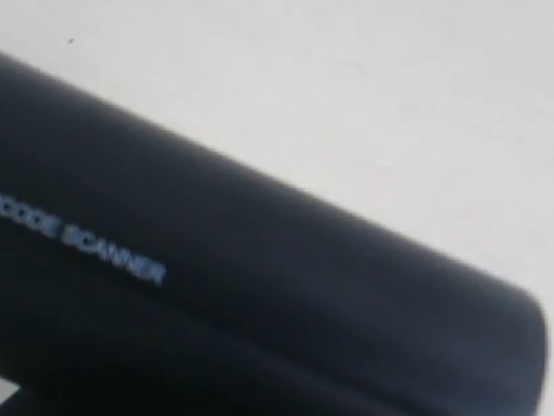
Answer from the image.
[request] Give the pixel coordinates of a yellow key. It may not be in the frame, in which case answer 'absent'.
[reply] absent
